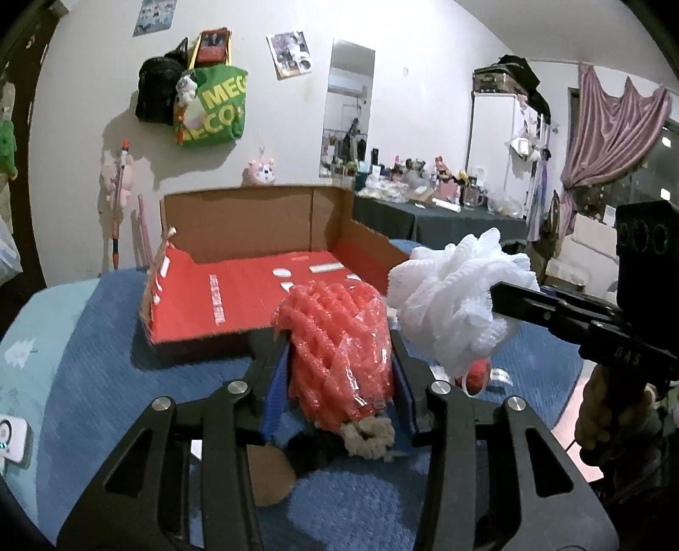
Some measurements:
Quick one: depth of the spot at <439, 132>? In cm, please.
164.9 centimetres
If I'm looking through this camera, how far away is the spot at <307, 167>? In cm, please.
133.8 centimetres
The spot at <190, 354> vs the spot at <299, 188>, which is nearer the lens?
the spot at <190, 354>
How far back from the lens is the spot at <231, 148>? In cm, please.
111.0 centimetres
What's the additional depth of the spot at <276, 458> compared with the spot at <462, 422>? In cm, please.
9.6 centimetres
